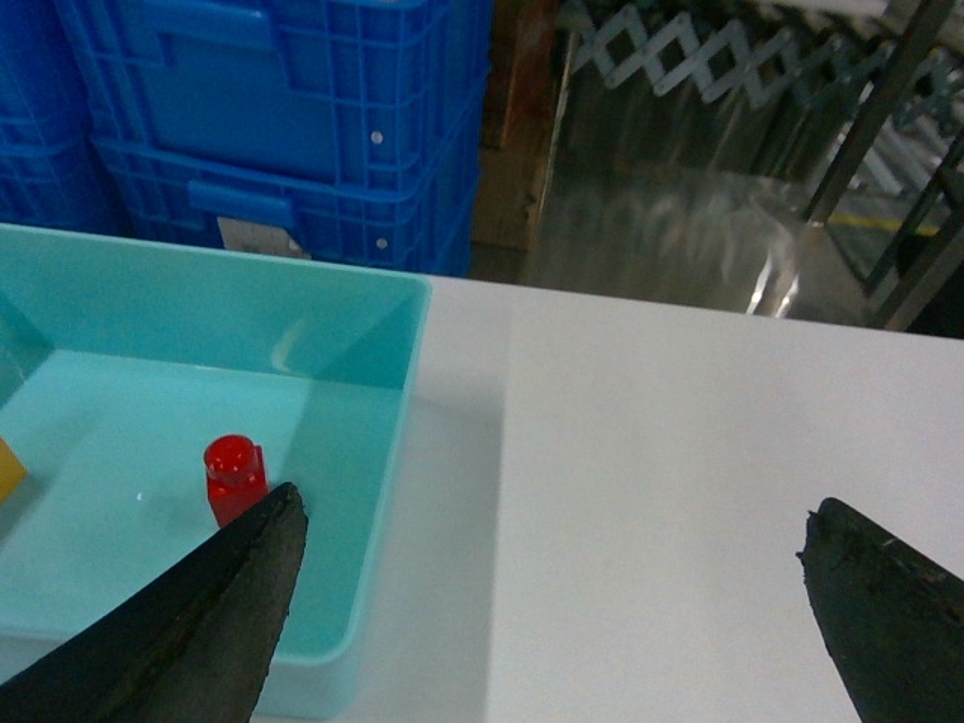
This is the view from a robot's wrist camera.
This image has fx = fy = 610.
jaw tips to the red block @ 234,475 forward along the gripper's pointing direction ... 175 millimeters
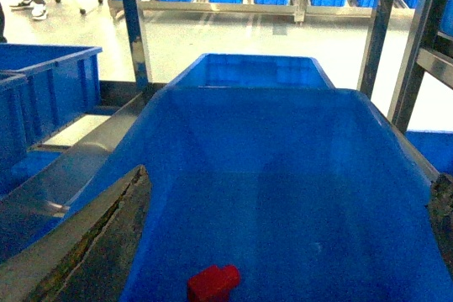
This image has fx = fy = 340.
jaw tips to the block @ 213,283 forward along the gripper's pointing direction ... 150 millimeters
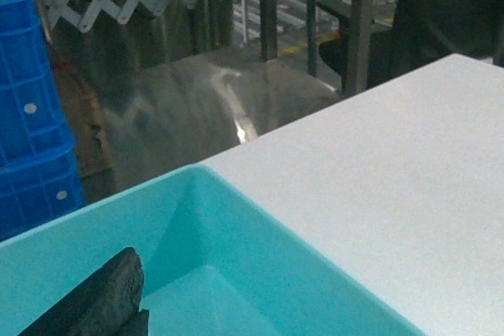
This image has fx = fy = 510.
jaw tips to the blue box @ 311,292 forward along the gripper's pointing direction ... 157 millimeters
